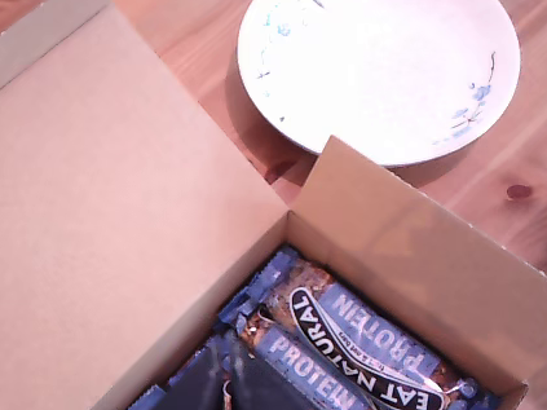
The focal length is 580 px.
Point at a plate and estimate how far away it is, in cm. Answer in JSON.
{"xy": [376, 48], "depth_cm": 44.5}
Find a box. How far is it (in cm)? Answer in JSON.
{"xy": [21, 252], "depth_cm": 27.0}
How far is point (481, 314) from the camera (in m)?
0.267
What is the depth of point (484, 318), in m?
0.267
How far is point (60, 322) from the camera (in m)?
0.273
